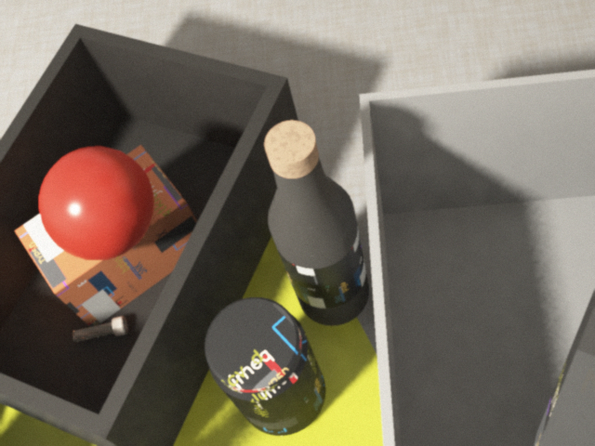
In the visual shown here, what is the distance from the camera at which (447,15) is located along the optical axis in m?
0.798

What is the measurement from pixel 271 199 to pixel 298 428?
189 millimetres

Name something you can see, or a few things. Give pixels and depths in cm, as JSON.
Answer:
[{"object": "jar", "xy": [266, 365], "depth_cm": 52.8}, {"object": "bolt", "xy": [102, 330], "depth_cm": 68.3}, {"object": "bottle", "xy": [314, 229], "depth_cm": 53.3}]

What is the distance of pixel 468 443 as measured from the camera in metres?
0.609

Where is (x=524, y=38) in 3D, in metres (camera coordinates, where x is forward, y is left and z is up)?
(0.772, -0.214, 0.174)

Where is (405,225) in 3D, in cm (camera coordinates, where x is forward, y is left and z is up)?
(69.9, -9.2, -0.2)

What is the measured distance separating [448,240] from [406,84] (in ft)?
0.551

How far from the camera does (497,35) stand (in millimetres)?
778

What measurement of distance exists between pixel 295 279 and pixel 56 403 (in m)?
0.186

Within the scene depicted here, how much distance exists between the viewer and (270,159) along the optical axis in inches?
18.96

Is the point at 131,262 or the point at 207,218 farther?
the point at 131,262

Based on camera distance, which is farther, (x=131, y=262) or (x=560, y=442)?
(x=131, y=262)

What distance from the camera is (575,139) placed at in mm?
609

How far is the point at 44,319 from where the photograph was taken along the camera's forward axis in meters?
0.709

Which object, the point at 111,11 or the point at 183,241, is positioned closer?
the point at 183,241

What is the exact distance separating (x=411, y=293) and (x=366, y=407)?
100 mm

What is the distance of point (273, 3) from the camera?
83.9 centimetres

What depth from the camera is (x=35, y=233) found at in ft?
2.147
